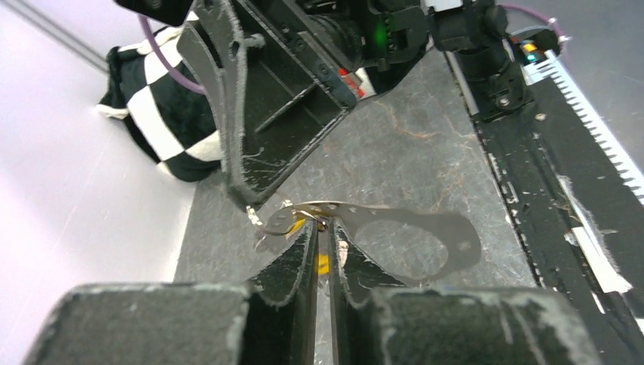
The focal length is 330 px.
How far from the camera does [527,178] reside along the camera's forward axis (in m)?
0.407

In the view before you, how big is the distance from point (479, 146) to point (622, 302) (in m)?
0.238

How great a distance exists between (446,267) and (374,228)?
0.125 m

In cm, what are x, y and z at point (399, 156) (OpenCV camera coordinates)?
(12.0, -4.5, 54.3)

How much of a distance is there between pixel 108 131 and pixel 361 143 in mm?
620

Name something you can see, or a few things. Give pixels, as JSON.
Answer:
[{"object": "brass-gold key", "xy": [323, 264]}, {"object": "keyring", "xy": [463, 242]}]

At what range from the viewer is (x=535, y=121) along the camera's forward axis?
0.433 metres

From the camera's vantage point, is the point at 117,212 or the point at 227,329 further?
the point at 117,212

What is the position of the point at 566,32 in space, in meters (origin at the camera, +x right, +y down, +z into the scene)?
(0.346, -0.219, 0.470)

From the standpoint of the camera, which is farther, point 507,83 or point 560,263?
point 507,83

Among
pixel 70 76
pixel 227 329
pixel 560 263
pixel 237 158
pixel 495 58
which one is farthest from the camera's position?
pixel 70 76

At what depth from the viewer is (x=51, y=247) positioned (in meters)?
0.610

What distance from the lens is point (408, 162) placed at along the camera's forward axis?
52.7cm

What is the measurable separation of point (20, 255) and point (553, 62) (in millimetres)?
916

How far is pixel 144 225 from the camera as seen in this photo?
779 mm

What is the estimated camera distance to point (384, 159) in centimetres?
55.9

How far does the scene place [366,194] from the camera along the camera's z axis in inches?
21.45

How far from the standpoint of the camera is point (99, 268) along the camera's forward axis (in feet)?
2.185
